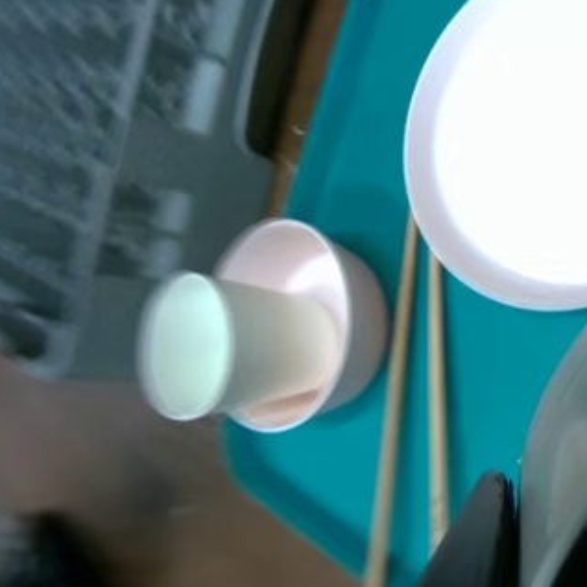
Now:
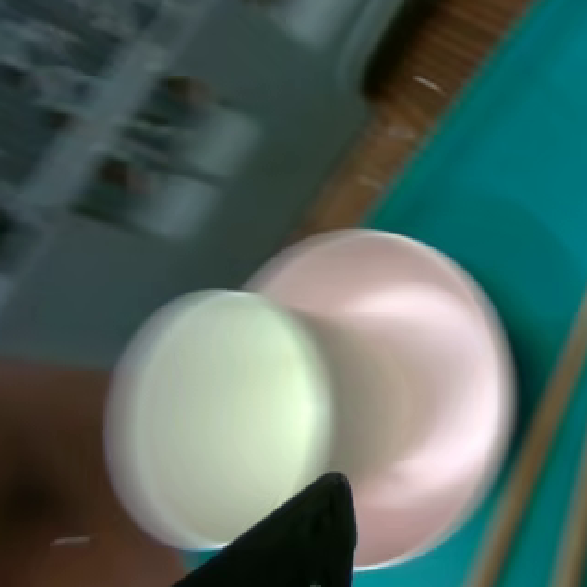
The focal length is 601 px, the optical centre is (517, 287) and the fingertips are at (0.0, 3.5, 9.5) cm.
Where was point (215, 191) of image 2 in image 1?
[178, 243]
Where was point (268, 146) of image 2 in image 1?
[206, 206]
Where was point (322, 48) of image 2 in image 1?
[211, 134]
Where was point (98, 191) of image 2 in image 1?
[108, 260]
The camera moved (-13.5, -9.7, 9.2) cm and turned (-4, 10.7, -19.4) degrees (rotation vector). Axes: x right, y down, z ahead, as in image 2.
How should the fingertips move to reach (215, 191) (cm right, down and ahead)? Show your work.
In image 1: (178, 243)
Lens distortion: small
Corrected for the turn = (178, 243) rotated by (4, -10.7, 19.4) degrees = (55, 44)
Parallax in x = 55 - 215 = -160 px
Pixels from centre = 55 - 517 = -462 px
Depth = (focal length × move right - pixels from centre × move ahead) / parallax = (601 × (-13.5) - (-462) × 9.2) / (-160) = (-8113.5 - (-4250.4)) / (-160) = -3863.1 / (-160) = 24.1 cm
Right of the camera = (x - centre x) × depth / focal length = (215 - 517) × 24.1 / 601 = -12.1 cm
Down from the camera = (y - centre y) × depth / focal length = (191 - 287) × 24.1 / 601 = -3.8 cm
Offset = (right, down, depth) - fingertips = (-12.1, -3.8, 24.1) - (0.0, 3.5, 9.5) = (-12.1, -7.3, 14.6) cm
Would closing now pinch that exact spot? no
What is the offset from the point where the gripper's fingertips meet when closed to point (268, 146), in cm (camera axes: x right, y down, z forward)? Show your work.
In image 1: (206, 206)
Lens distortion: small
Corrected for the turn = (206, 206) rotated by (4, -10.7, 19.4) degrees = (102, 17)
Parallax in x = 102 - 268 = -166 px
Pixels from centre = 102 - 517 = -415 px
Depth = (focal length × move right - pixels from centre × move ahead) / parallax = (601 × (-13.5) - (-415) × 9.2) / (-166) = (-8113.5 - (-3818)) / (-166) = -4295.5 / (-166) = 25.9 cm
Right of the camera = (x - centre x) × depth / focal length = (268 - 517) × 25.9 / 601 = -10.7 cm
Down from the camera = (y - centre y) × depth / focal length = (146 - 287) × 25.9 / 601 = -6.1 cm
Offset = (right, down, depth) - fingertips = (-10.7, -6.1, 25.9) - (0.0, 3.5, 9.5) = (-10.7, -9.6, 16.4) cm
Would closing now pinch that exact spot? no
